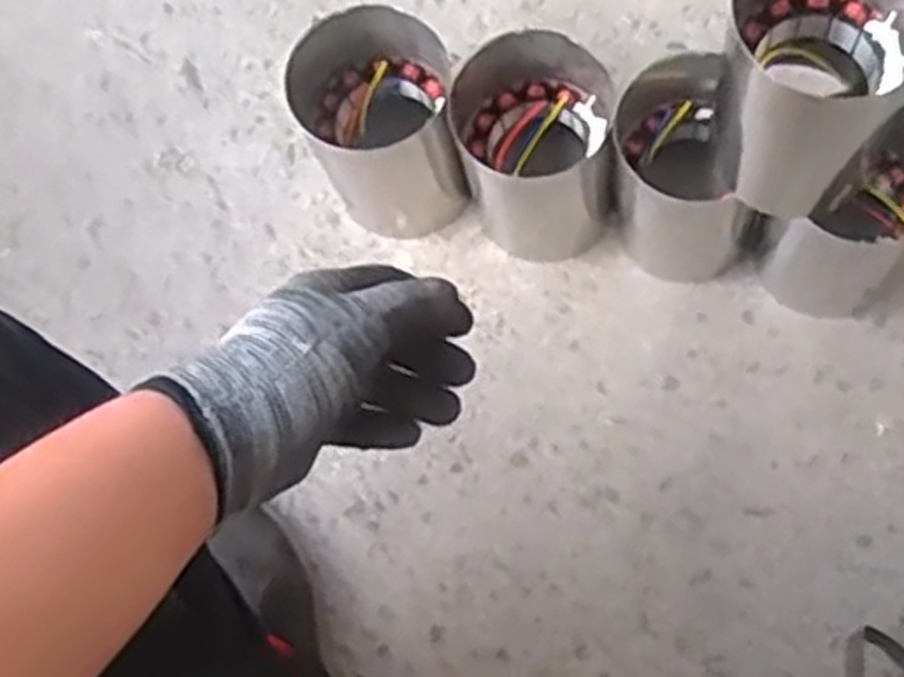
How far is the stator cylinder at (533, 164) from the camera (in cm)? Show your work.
Endpoints: (531, 29), (531, 263)
True span ≈ 18.8 cm
Apparent span = 263 - 29 = 234 px
Focal length ≈ 1060 px
Distance from the camera = focal length · true span / apparent span = 1060 · 18.8 / 234 = 85.2 cm
